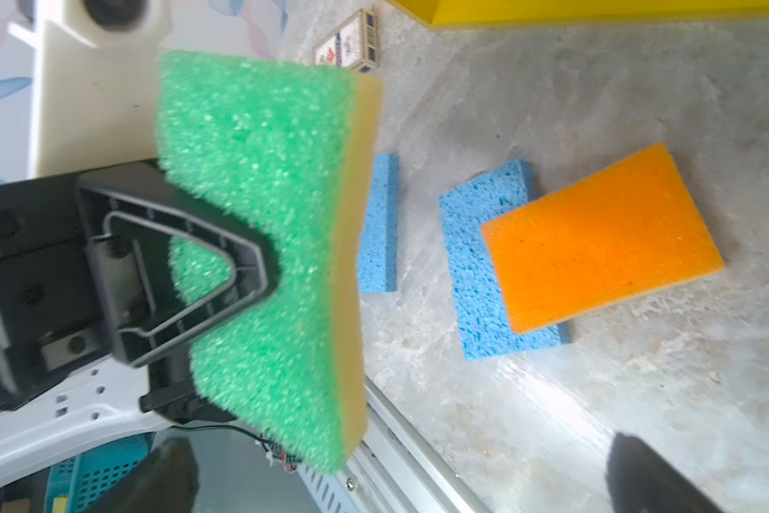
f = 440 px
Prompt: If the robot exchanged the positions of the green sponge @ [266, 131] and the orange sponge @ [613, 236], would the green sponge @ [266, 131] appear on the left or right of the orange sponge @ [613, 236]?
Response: right

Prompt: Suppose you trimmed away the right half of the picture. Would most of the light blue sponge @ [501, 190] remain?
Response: no

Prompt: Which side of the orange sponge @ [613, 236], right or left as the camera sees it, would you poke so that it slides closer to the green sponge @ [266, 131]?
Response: right

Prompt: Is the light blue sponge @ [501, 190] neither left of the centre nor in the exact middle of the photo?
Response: yes

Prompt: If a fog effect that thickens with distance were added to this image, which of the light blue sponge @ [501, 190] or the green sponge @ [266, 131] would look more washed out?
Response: the light blue sponge

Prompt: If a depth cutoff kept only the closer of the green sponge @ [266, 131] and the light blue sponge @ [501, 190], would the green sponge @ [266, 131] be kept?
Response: yes

